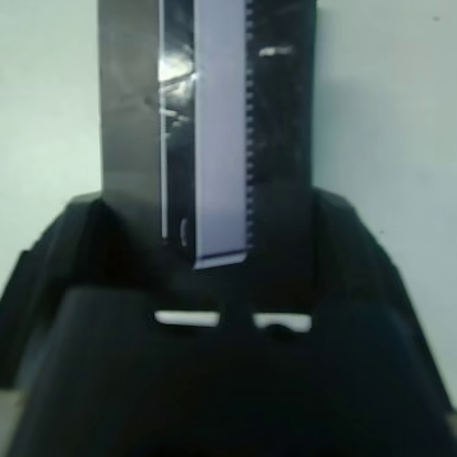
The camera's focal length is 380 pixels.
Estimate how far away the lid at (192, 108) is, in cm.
9.2
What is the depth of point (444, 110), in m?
0.175
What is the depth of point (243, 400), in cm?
4.6
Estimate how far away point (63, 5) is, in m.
0.190
